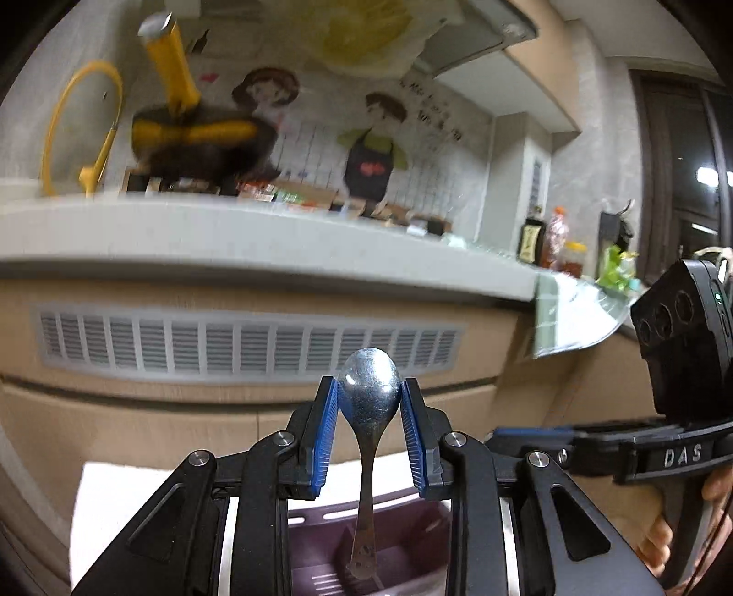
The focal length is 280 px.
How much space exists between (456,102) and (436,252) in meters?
0.98

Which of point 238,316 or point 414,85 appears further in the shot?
point 414,85

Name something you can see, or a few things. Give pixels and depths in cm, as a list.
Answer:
- steel spoon (369, 394): 11.9 cm
- long vent grille (248, 344): 27.2 cm

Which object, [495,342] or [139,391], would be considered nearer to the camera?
[139,391]

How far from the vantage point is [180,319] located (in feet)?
0.76

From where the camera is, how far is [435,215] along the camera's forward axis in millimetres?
987

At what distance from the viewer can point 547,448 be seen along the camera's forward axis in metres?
0.11

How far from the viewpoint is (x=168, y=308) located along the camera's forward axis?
0.733 feet

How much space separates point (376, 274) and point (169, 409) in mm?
288

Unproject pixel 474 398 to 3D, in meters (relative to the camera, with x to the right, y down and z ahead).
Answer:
(0.199, 0.164, 0.480)

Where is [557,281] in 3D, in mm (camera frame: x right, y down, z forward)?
(368, -55, 454)

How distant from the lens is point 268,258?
23.3cm

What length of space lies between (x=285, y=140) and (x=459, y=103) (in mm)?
720

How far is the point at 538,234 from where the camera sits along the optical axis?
86.2cm

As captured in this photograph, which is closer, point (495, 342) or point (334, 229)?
point (334, 229)

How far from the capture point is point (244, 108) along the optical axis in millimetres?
598

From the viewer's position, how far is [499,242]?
3.288 feet

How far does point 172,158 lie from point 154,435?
1.302ft
